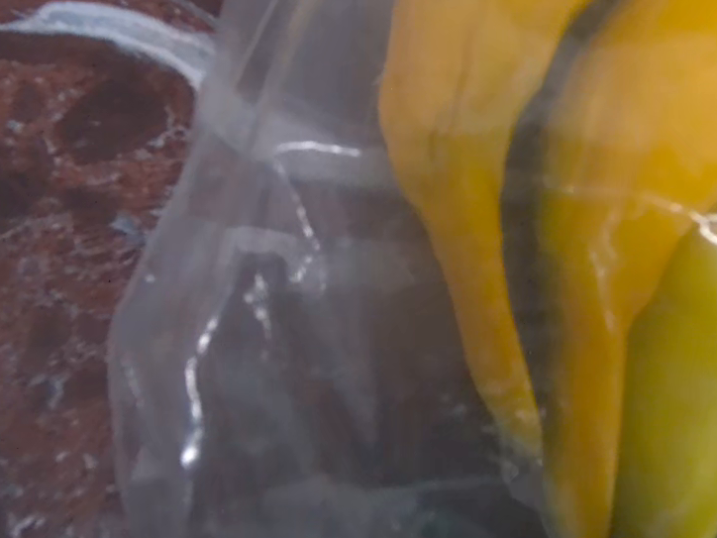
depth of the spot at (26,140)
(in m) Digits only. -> 0.110
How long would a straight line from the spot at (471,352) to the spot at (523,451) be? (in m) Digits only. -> 0.016
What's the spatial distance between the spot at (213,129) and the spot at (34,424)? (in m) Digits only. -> 0.050
